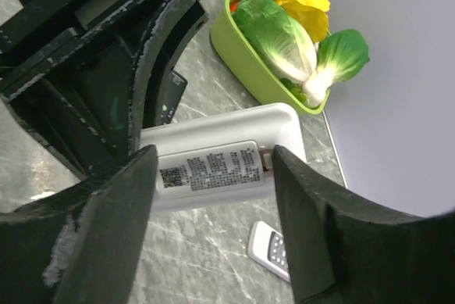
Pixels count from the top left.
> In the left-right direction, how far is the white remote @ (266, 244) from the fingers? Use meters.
right: 0.066
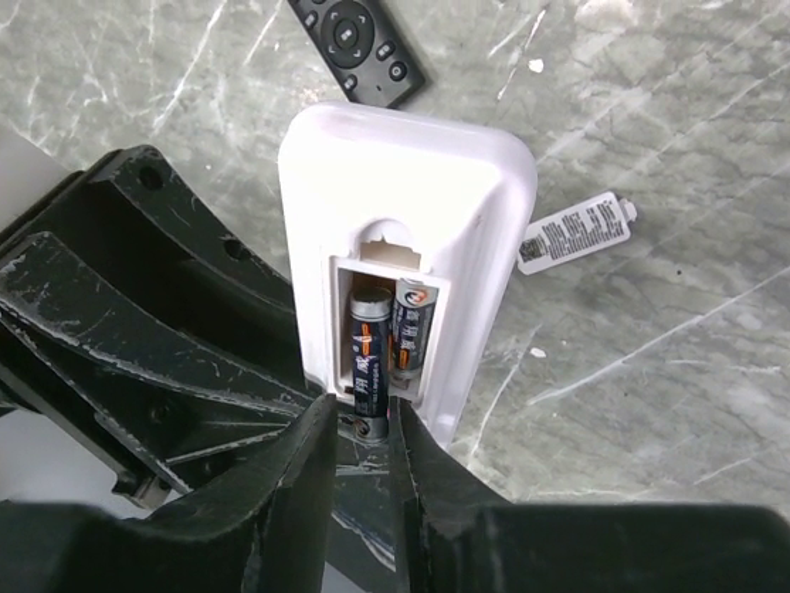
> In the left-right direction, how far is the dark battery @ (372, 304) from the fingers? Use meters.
right: 0.003
